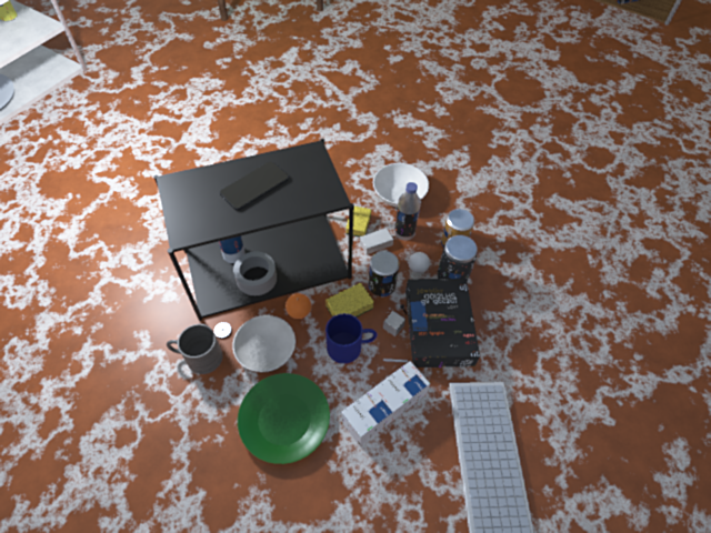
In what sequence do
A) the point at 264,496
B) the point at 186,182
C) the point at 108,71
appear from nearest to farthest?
the point at 264,496
the point at 186,182
the point at 108,71

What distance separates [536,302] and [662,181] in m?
0.653

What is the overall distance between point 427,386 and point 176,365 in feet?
1.963

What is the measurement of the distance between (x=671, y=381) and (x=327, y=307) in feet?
2.812

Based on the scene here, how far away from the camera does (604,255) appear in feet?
4.949

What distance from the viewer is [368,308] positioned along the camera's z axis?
4.513ft

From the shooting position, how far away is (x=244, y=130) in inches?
69.40

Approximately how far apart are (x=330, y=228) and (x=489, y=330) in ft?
1.696

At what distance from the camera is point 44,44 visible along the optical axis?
78.65 inches

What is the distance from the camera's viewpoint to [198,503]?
1123 mm

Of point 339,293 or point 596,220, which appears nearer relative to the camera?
point 339,293

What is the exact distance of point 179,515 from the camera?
1109 mm

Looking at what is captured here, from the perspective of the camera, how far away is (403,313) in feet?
4.558

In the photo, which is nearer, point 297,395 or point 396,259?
point 297,395

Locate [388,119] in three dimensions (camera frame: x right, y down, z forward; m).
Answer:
(0.110, -0.494, 1.809)

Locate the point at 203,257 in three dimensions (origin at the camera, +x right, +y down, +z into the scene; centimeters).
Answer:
(-41.1, -2.6, 146.2)

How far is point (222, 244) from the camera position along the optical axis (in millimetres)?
1388
